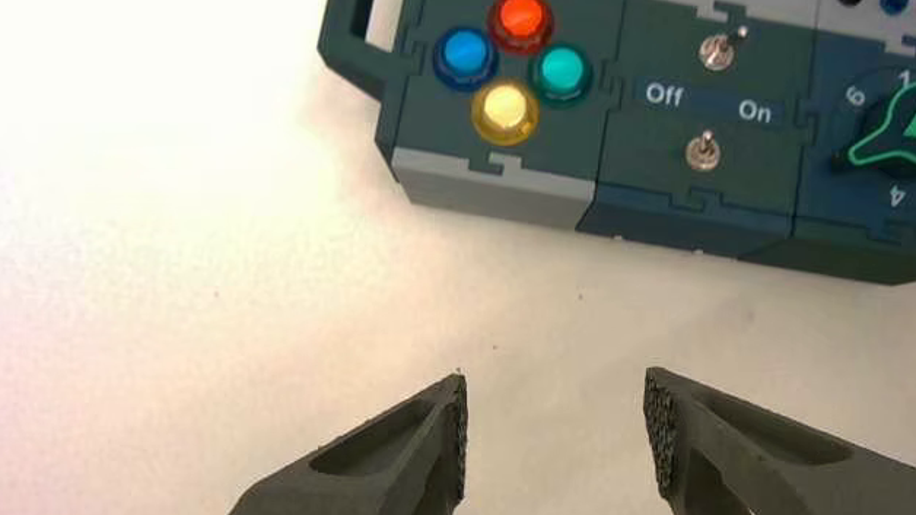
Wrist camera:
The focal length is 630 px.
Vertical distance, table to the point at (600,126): 8.7 cm
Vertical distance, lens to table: 38.7 cm
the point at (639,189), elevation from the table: 8.7 cm
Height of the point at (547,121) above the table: 8.7 cm
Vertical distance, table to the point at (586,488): 0.0 cm
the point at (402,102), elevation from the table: 8.7 cm
